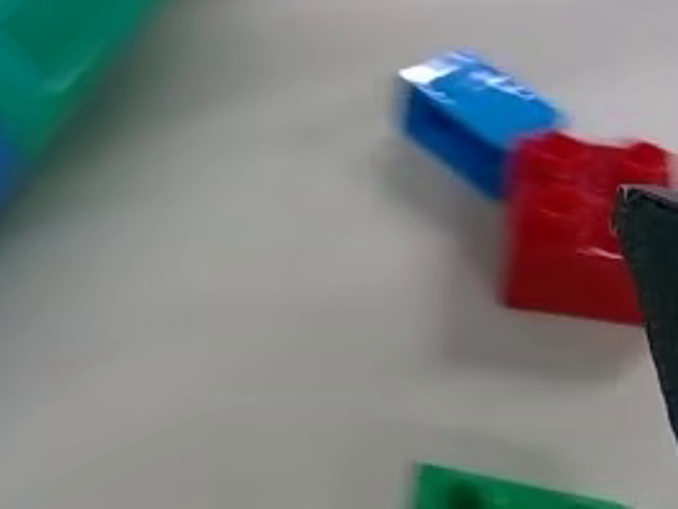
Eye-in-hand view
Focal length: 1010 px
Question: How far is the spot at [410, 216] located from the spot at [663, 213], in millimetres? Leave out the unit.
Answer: 128

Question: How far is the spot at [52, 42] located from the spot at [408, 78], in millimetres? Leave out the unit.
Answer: 83

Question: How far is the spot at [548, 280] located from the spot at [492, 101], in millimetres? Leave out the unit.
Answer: 49

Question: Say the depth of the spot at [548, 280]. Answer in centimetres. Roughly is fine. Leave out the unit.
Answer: 20

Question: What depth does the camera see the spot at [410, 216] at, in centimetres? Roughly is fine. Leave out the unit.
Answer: 23

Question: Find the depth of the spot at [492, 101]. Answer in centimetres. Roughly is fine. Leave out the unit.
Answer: 23

